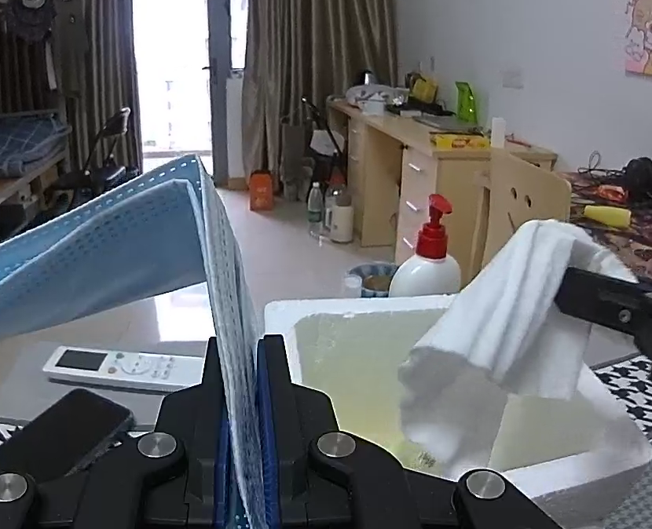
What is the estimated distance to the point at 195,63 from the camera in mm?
3378

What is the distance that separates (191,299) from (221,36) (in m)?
2.253

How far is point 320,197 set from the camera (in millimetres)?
2870

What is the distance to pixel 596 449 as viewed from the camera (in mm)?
183

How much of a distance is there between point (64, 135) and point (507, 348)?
3512 mm

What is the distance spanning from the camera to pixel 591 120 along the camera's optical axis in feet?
5.028

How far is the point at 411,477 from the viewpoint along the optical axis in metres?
0.081

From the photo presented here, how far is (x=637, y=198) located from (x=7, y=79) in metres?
3.917

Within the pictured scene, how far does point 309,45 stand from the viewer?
3.301m

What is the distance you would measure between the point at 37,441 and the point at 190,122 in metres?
3.547

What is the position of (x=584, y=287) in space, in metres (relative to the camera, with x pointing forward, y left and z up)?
(0.167, -0.100, -0.010)

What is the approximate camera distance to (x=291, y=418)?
8.9 cm

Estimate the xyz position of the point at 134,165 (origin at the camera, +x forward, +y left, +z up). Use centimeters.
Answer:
(340.2, 143.7, 74.2)

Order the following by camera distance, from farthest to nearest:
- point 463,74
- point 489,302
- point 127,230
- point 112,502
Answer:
point 463,74
point 489,302
point 127,230
point 112,502

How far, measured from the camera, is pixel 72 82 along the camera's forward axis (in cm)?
287.9

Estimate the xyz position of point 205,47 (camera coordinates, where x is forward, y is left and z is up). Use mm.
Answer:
(3344, 884, 1658)

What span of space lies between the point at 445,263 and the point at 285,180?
300.6cm

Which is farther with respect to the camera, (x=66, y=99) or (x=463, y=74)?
(x=66, y=99)

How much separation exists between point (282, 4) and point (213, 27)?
57.3 cm

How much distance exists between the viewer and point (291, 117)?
3.410 metres

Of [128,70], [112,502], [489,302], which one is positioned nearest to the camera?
[112,502]

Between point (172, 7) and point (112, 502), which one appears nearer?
point (112, 502)

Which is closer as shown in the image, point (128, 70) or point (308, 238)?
point (308, 238)
